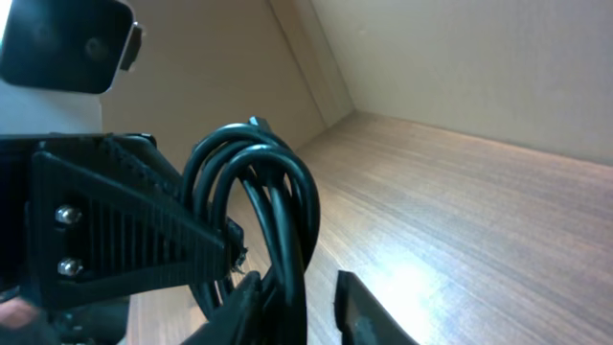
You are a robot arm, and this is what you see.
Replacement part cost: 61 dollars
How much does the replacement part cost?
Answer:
The replacement part costs 61 dollars.
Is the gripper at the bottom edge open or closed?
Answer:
It looks open.
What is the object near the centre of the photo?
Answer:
It is a looped bundle of dark cable.
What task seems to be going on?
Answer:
A bundle of dark cable is being handled, perhaps passed between two grippers.
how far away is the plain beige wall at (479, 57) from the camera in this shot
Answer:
51.2 cm
